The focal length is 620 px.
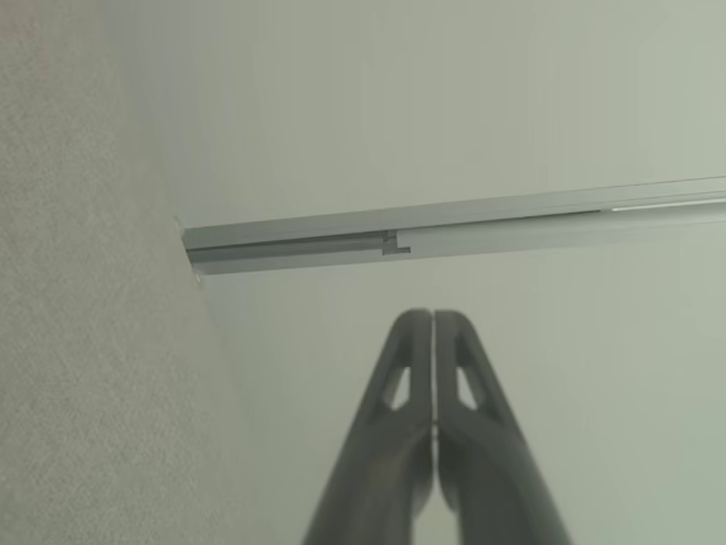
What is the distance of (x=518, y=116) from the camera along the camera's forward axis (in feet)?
2.114

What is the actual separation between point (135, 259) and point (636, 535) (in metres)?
0.996

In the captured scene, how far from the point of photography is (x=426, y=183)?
2.260 ft

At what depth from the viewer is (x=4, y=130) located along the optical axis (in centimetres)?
25.5

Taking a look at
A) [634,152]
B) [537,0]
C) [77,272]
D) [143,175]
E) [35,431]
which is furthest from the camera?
[634,152]

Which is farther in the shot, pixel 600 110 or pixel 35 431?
pixel 600 110

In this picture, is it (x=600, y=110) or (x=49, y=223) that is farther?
(x=600, y=110)

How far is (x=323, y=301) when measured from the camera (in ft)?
2.560

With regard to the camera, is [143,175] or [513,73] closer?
[143,175]

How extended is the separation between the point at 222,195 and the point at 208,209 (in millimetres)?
24

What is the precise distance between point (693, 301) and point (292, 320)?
1.707 feet

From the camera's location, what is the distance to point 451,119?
64.9 cm

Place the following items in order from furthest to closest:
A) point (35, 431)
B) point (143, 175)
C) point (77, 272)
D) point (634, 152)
point (634, 152), point (143, 175), point (77, 272), point (35, 431)

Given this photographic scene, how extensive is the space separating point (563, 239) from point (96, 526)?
58.8 cm

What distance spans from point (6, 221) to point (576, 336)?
27.40 inches

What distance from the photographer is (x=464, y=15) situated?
59.3 centimetres

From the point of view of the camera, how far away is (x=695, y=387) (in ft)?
2.747

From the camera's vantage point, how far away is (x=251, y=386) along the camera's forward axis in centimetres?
85.5

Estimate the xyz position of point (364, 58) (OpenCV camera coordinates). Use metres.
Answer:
(0.004, -0.212, 0.621)

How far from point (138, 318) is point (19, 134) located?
0.373 ft

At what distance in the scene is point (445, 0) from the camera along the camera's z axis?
1.930 ft

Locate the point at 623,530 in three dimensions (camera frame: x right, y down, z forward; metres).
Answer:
(0.444, 0.441, 1.000)

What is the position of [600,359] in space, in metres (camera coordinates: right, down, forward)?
(0.327, 0.120, 0.816)
